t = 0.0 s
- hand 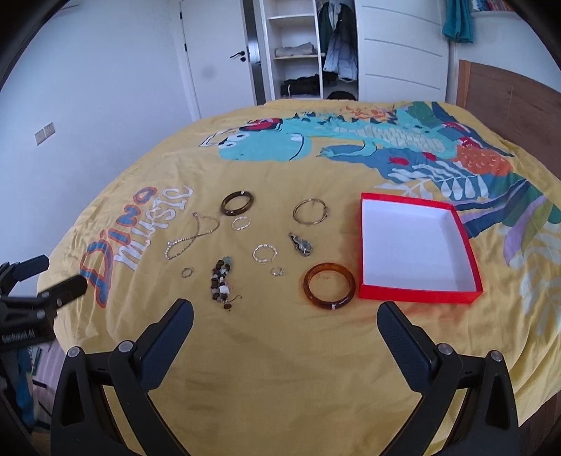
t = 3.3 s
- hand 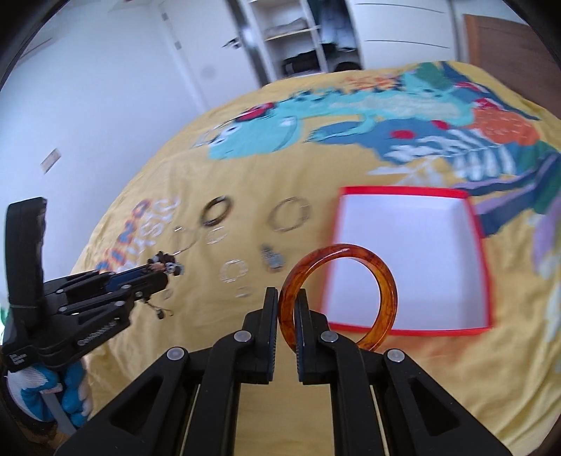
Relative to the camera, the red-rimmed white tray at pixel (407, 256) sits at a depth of 25.7cm.
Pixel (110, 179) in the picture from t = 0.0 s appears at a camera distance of 129.5cm.
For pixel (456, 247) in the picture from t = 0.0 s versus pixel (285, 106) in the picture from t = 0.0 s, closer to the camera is pixel (456, 247) in the picture from t = 0.0 s.
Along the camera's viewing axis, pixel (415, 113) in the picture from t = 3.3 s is 46.2cm out.
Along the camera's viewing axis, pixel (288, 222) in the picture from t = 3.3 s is 36.3cm out.
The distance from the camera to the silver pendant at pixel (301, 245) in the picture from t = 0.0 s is 37.1cm.
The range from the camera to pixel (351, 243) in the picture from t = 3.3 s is 29.3cm.
